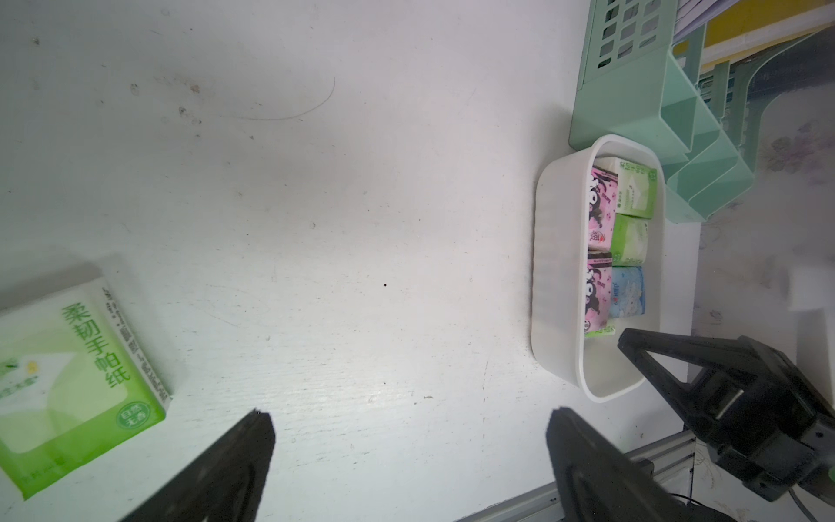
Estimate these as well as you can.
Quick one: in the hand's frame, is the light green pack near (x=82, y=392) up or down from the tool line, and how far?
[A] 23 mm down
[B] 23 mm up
A
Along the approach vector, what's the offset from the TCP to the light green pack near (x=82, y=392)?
30 mm.
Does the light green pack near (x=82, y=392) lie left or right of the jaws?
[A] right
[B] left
B
